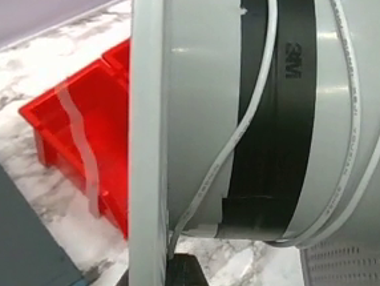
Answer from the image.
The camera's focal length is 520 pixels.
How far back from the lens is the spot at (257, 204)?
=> Its depth is about 130 millimeters.
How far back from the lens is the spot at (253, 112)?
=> Its depth is about 118 millimeters.
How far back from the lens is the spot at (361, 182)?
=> Its depth is about 123 millimeters.
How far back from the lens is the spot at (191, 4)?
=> Its depth is about 122 millimeters.
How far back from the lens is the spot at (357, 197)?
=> Its depth is about 126 millimeters.
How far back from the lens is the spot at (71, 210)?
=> Its depth is about 606 millimeters.
